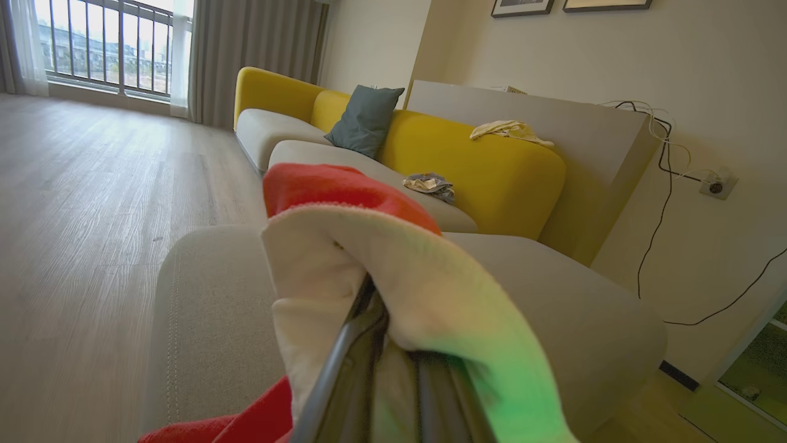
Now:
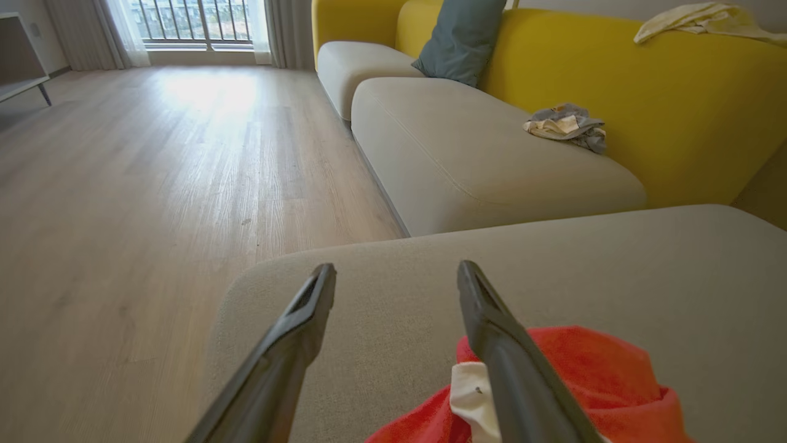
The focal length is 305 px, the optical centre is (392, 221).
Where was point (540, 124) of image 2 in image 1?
[412, 182]
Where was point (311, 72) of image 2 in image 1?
[228, 131]
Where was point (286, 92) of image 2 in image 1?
[202, 143]
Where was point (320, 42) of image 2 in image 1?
[241, 107]
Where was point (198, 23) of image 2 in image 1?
[114, 69]
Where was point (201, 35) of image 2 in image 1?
[115, 80]
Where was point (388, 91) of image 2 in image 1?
[306, 149]
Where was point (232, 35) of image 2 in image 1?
[149, 86]
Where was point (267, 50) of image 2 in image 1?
[184, 105]
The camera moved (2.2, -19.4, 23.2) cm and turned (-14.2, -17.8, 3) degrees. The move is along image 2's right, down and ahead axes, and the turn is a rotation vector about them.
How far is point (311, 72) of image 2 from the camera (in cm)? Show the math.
In image 1: (228, 131)
Lens distortion: small
Corrected for the turn = (228, 131) rotated by (14.2, 17.8, -3) degrees = (320, 63)
Parallax in x = 320 - 311 = 9 px, too small to triangulate
Depth ≈ 277.3 cm
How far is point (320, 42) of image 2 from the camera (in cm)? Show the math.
In image 1: (241, 107)
Lens distortion: small
Corrected for the turn = (241, 107) rotated by (14.2, 17.8, -3) degrees = (328, 34)
Parallax in x = 328 - 320 = 8 px, too small to triangulate
Depth ≈ 225.9 cm
